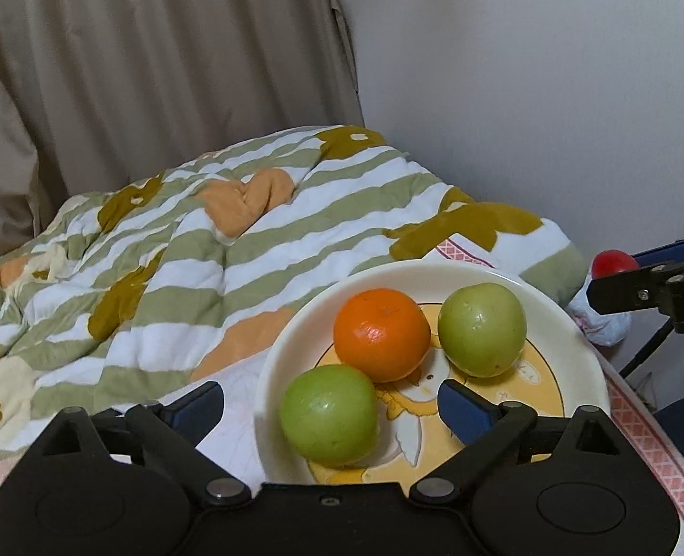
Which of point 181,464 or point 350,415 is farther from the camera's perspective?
point 350,415

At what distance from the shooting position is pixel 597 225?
562 mm

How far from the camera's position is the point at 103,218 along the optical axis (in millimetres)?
824

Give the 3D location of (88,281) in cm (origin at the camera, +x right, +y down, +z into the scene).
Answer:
(-55.6, -0.2, 64.2)

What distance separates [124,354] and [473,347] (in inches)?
18.23

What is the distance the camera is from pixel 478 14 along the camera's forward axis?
56.1 centimetres

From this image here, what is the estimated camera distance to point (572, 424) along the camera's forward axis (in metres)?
0.078

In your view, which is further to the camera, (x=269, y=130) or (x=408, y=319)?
(x=269, y=130)

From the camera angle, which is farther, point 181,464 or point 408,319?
point 408,319

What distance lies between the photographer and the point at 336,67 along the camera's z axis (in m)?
1.090

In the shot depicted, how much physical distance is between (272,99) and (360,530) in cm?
136.2

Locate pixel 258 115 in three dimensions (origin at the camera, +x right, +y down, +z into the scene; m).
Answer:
(-0.302, -0.603, 1.197)

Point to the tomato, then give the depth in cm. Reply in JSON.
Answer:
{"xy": [613, 263], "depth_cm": 14.5}

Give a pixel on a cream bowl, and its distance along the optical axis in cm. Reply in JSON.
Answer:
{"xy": [584, 353], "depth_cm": 17.6}

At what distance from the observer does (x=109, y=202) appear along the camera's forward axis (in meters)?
0.881

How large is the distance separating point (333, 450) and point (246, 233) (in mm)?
598

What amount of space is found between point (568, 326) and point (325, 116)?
1.308m

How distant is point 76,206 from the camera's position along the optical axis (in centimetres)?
88.9

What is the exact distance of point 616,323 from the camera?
0.529 metres
